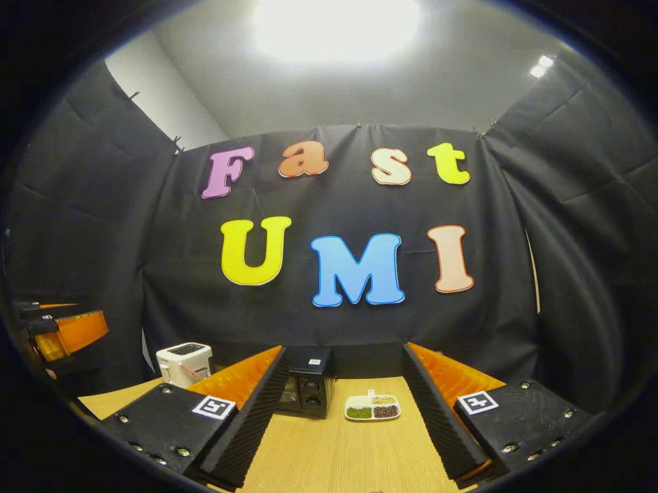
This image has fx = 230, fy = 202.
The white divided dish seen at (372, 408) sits 0.483 m from the camera.
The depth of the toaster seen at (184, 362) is 0.524 m.
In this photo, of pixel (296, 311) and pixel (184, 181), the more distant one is pixel (184, 181).
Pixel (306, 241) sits 0.906 m from the camera.
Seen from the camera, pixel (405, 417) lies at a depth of 0.422 m.
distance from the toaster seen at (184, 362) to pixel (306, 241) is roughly 0.684 m
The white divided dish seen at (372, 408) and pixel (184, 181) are 1.485 m apart.
